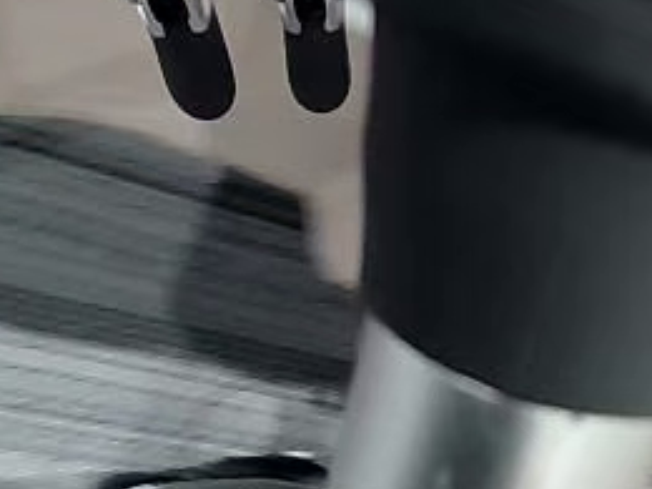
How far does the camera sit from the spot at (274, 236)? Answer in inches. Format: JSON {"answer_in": 29.9}
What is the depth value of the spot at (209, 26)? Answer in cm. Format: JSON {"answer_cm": 17.3}
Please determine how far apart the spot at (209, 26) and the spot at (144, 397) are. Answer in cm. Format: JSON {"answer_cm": 59.0}
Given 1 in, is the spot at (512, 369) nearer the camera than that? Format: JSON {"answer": false}
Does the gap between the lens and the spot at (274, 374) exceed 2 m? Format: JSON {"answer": false}
